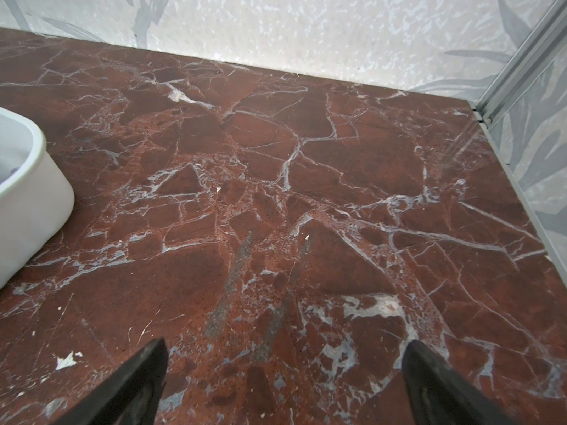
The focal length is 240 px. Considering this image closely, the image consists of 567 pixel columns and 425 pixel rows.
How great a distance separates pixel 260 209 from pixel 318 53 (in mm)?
305

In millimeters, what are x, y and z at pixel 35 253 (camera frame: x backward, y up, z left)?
(-197, -32, 205)

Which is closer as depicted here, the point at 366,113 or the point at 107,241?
the point at 107,241

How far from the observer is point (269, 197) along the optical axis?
9.89 inches

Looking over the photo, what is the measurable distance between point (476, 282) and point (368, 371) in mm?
134

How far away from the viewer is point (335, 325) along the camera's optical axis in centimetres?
18.9

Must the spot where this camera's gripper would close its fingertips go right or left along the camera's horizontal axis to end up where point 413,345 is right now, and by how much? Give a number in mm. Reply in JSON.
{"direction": "right", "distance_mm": 48}

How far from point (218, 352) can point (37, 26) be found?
59.6cm

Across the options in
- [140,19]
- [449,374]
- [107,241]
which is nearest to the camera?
[449,374]

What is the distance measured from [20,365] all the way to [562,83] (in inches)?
24.90

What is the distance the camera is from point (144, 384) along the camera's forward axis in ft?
0.263

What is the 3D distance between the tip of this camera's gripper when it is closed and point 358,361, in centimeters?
11.2

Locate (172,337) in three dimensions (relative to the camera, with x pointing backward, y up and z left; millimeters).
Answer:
(-174, -85, 81)

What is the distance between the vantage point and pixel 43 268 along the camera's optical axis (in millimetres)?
191

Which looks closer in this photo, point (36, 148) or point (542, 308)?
point (36, 148)

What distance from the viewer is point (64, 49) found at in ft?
1.188

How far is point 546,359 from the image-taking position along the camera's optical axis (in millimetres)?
191

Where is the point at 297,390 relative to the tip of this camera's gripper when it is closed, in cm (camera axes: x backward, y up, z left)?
(-7.0, -6.3, -0.9)

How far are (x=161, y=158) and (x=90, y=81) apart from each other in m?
0.180

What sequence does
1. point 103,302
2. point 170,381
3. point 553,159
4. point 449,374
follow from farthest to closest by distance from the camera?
1. point 553,159
2. point 103,302
3. point 170,381
4. point 449,374

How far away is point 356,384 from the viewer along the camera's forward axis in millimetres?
170

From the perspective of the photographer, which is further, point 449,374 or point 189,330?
point 189,330

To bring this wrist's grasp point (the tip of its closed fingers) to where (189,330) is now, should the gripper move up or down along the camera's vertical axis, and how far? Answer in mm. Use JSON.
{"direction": "down", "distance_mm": 31}

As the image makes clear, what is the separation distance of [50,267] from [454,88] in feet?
1.927

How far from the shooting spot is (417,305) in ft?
0.670

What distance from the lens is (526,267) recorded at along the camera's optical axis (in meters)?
0.235

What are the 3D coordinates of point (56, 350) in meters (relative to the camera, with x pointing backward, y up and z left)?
(-0.163, -0.088, 0.156)
